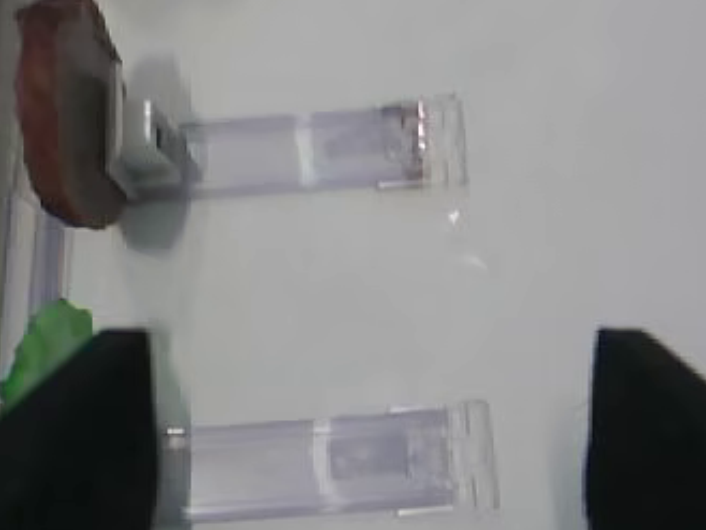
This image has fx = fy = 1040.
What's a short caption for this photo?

Gripper above clear plastic strips, brown disc and green item

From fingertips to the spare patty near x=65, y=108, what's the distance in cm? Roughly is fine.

roughly 26 cm

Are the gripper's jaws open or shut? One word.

Open

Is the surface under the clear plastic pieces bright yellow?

No, it's pale grey-white.

